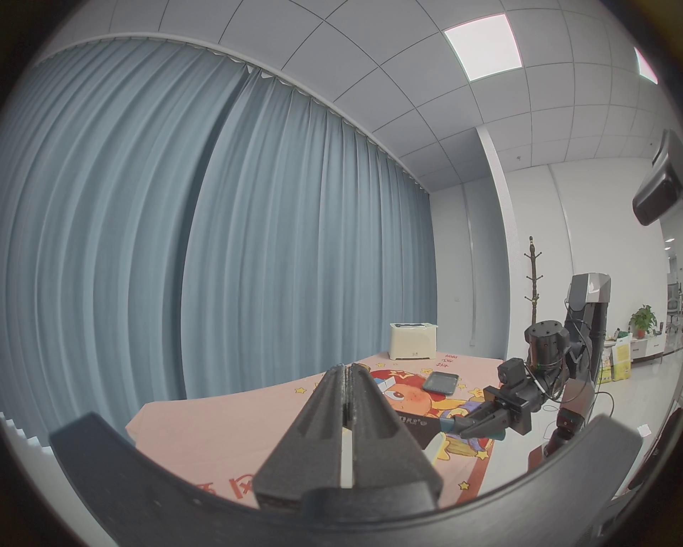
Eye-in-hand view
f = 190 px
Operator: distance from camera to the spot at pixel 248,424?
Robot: That's 323 millimetres.
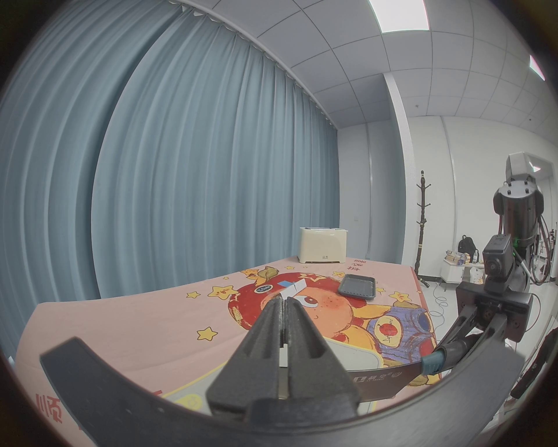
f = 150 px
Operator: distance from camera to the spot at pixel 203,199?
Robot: That's 876 millimetres.
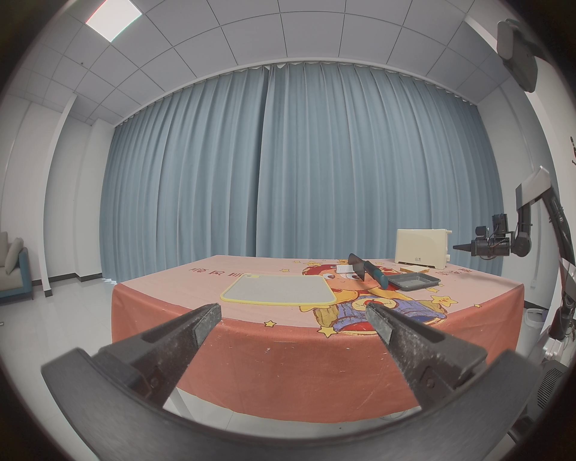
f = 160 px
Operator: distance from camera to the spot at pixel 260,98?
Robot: That's 1310 millimetres.
